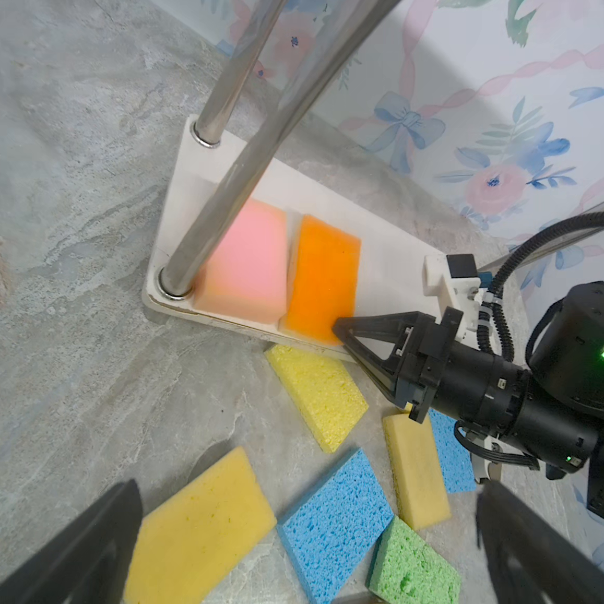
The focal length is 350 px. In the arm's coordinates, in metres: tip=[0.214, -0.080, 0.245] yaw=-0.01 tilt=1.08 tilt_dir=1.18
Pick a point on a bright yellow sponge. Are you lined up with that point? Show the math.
Bright yellow sponge: pixel (321, 387)
Spot straight below the gripper: (131, 496)
Gap right in the image ≈ 0.167 m
Gap up in the image ≈ 0.098 m
Image right, in the arm's axes = (cos(yaw), sin(yaw)) = (cos(-0.01), sin(-0.01)) = (1.000, -0.010)
Image up, in the arm's axes = (-sin(yaw), cos(yaw)) = (0.010, 1.000)
Move = gap right × image right + gap up × image up = 0.167 × (1.000, -0.010) + 0.098 × (0.010, 1.000) = (0.168, 0.096) m
Goal = tip + move = (0.214, -0.080) + (0.168, 0.096) = (0.382, 0.016) m
Length of the move = √(0.168² + 0.096²) = 0.193 m
Lined up (within 0.02 m)? 0.193 ≥ 0.02, so no
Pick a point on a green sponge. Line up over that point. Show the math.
Green sponge: pixel (415, 576)
Spot straight below the gripper: (131, 496)
Gap right in the image ≈ 0.287 m
Gap up in the image ≈ -0.069 m
Image right, in the arm's axes = (cos(yaw), sin(yaw)) = (cos(-0.01), sin(-0.01)) = (1.000, -0.010)
Image up, in the arm's axes = (-sin(yaw), cos(yaw)) = (0.010, 1.000)
Move = gap right × image right + gap up × image up = 0.287 × (1.000, -0.010) + (-0.069) × (0.010, 1.000) = (0.286, -0.072) m
Goal = tip + move = (0.214, -0.080) + (0.286, -0.072) = (0.500, -0.152) m
Length of the move = √(0.286² + (-0.072)²) = 0.295 m
Already lined up (within 0.02 m)? 0.295 ≥ 0.02, so no
